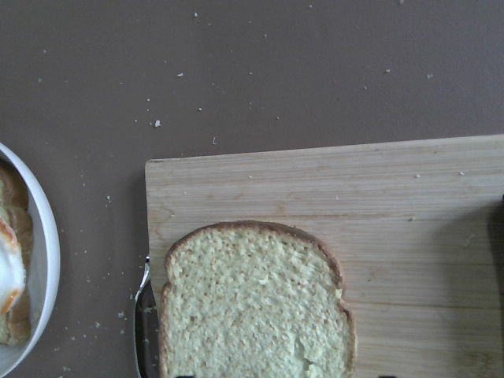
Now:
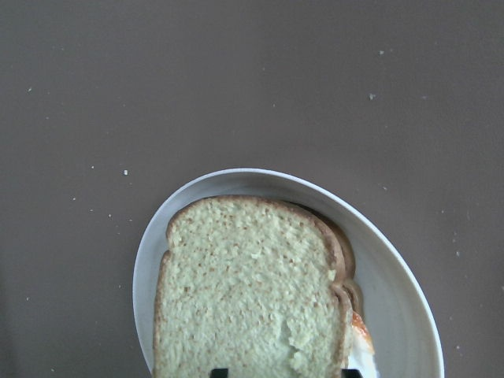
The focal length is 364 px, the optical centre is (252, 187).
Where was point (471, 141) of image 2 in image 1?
[88, 109]
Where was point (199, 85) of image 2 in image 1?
out of view
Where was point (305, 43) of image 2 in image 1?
[3, 42]
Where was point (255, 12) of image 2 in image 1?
out of view
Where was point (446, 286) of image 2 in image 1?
[78, 208]
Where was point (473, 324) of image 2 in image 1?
[93, 233]
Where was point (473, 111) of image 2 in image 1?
[88, 90]
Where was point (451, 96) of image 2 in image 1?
[78, 80]
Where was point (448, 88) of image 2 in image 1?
[76, 75]
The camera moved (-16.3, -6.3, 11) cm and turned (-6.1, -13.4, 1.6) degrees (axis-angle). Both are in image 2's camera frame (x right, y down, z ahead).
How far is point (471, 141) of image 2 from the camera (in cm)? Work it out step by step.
Match in image 1: (88, 109)
Lens distortion: small
Without the rotation = (88, 109) rotated by (6.1, 13.4, -1.6) degrees = (177, 78)
Shift in x = 177 − 471 = -294 px
Pixels from centre = 177 − 252 = -75 px
Depth = (focal length × move right − pixels from centre × move ahead) / shift = (364 × (-16.3) − (-75) × 11) / (-294) = (-5933.2 − (-825)) / (-294) = -5108.2 / (-294) = 17.4 cm
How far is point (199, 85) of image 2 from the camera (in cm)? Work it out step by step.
Match in image 1: out of view, so can't triangulate
Depth ≈ 24.7 cm
